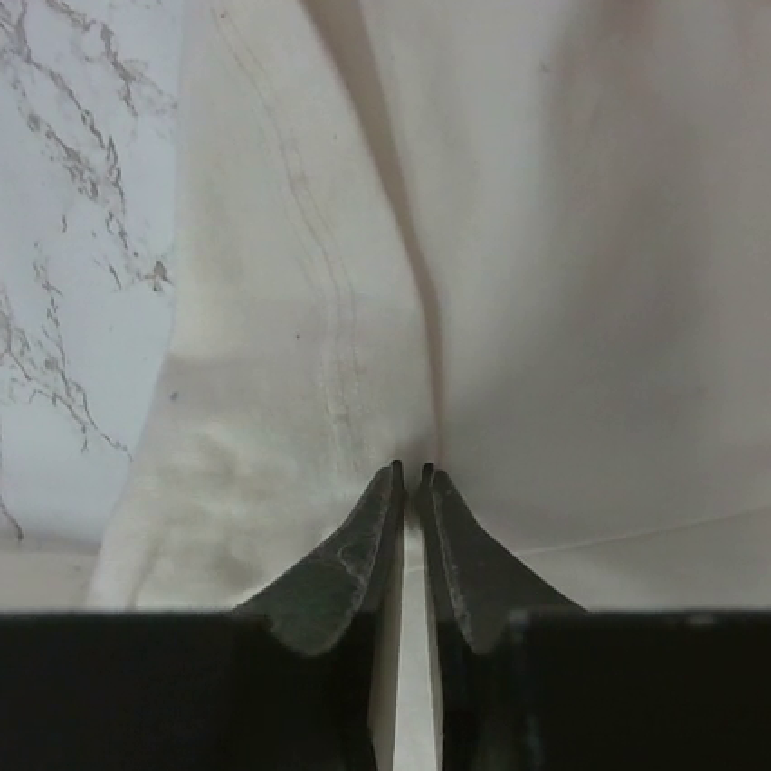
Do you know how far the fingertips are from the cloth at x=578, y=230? 6.1 cm.
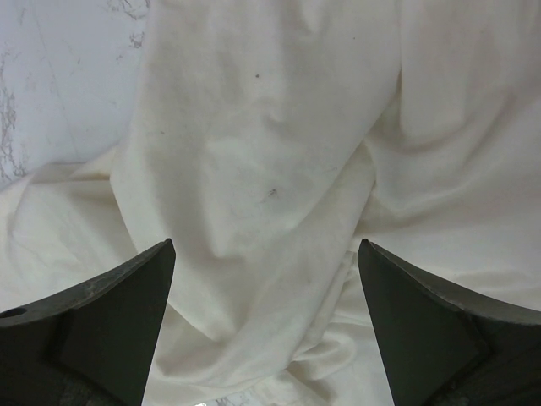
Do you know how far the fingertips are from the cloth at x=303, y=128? 10.1 cm.
